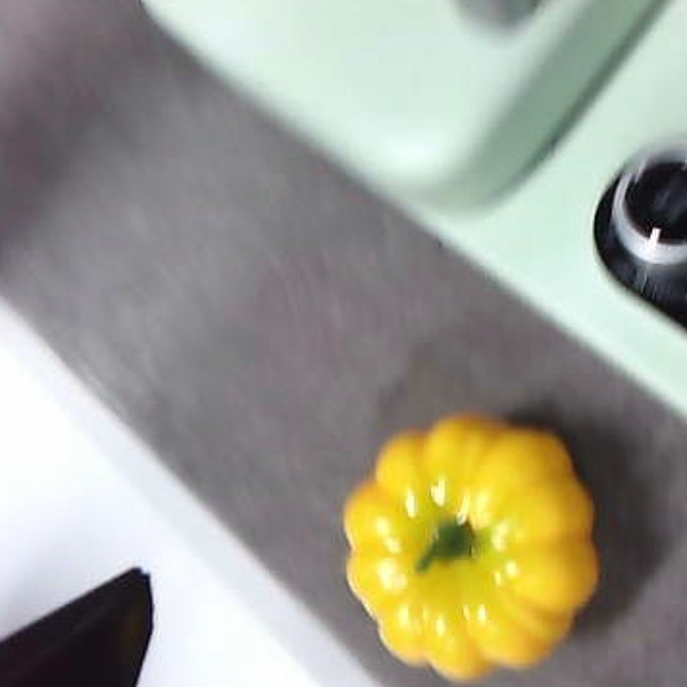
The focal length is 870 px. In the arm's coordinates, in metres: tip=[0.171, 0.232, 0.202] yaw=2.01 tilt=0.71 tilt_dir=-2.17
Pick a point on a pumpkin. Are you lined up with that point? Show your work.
Pumpkin: pixel (470, 543)
Spot straight below the gripper: (673, 591)
Gap right in the image ~ -0.052 m
Gap up in the image ~ 0.013 m
Image right, in the arm's axes = (cos(yaw), sin(yaw)) = (cos(2.01), sin(2.01)) = (-0.425, 0.905)
Image up, in the arm's axes = (-sin(yaw), cos(yaw)) = (-0.905, -0.425)
Move = gap right * image right + gap up * image up = -0.052 * (-0.425, 0.905) + 0.013 * (-0.905, -0.425) = (0.010, -0.053) m
Target = tip + move = (0.171, 0.232) + (0.010, -0.053) = (0.181, 0.179) m
Length of the move = sqrt(0.010**2 + (-0.053)**2) = 0.054 m
Lined up (within 0.02 m)? 0.054 >= 0.02, so no
